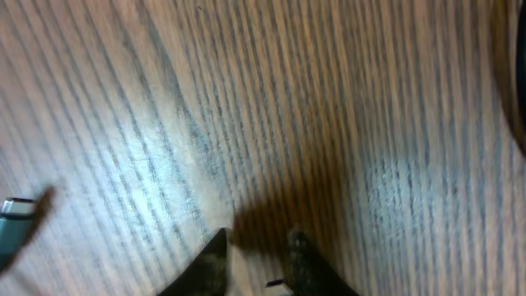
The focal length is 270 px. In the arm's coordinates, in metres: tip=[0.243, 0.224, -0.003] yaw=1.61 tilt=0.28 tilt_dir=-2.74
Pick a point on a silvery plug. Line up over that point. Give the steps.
Silvery plug: at (12, 209)
Where the gripper would land: (262, 236)
Gap right in the picture ≈ -0.100 m
Gap up in the picture ≈ 0.007 m
Picture right, in the arm's axes = (cos(yaw), sin(yaw)) = (cos(1.61), sin(1.61)) = (-0.039, 0.999)
Picture up, in the arm's axes = (-sin(yaw), cos(yaw)) = (-0.999, -0.039)
Move = gap right × picture right + gap up × picture up = -0.100 × (-0.039, 0.999) + 0.007 × (-0.999, -0.039) = (-0.003, -0.100) m
Goal = tip + move = (0.243, 0.224) + (-0.003, -0.100) = (0.240, 0.124) m
Distance to move = √((-0.003)² + (-0.100)²) = 0.100 m
Lined up already (within 0.02 m)? 0.100 ≥ 0.02, so no
